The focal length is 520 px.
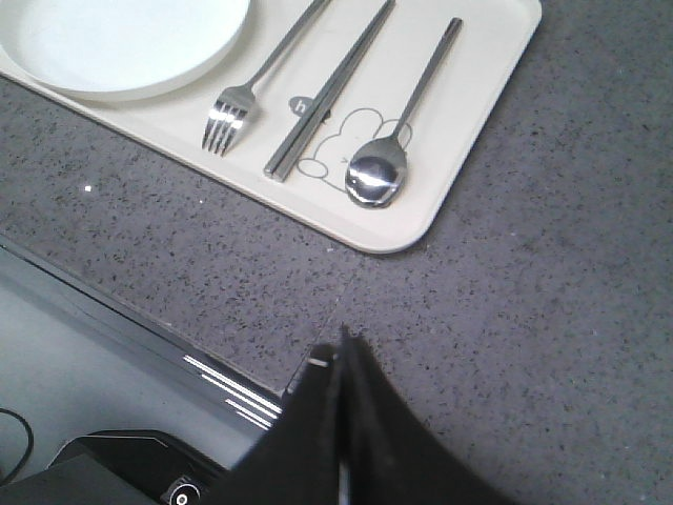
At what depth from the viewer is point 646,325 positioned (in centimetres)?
29.3

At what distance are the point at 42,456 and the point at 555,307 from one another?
1080 mm

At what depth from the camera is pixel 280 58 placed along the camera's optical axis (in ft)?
1.254

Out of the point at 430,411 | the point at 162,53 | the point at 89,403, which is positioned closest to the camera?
the point at 430,411

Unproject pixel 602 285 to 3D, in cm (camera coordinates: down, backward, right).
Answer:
(2.6, -30.4, 15.7)

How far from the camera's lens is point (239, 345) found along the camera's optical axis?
0.287m

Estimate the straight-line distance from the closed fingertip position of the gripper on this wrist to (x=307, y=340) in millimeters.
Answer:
175

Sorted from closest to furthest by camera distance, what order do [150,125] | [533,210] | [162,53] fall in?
[533,210] < [150,125] < [162,53]

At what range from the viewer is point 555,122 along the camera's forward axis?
0.360 meters

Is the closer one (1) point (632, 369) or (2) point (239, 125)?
(1) point (632, 369)

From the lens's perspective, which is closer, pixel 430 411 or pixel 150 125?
pixel 430 411

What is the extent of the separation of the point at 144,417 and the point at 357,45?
927 mm

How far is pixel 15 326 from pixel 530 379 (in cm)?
117.5

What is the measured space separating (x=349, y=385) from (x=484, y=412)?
0.673 feet

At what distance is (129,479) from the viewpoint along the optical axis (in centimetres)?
92.5

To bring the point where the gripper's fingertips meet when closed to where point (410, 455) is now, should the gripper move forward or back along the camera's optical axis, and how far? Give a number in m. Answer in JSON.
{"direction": "back", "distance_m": 0.045}

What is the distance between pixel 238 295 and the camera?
0.987 feet

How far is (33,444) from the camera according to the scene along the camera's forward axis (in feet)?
3.388

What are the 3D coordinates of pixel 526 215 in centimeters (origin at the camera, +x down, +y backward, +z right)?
(-1.6, -32.6, 12.1)

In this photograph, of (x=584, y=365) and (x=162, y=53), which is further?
(x=162, y=53)

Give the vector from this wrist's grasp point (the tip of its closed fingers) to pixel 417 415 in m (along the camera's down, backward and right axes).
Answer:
(0.059, -0.155, 0.041)

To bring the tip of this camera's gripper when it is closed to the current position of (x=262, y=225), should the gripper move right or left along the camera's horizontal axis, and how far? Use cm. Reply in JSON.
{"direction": "left", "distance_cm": 4.7}

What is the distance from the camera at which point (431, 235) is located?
1.049 feet

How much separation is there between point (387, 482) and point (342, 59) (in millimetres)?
357

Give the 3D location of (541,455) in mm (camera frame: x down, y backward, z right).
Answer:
(108, -263, 104)

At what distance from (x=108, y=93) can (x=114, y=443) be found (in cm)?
82.0

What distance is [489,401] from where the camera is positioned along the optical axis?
0.274m
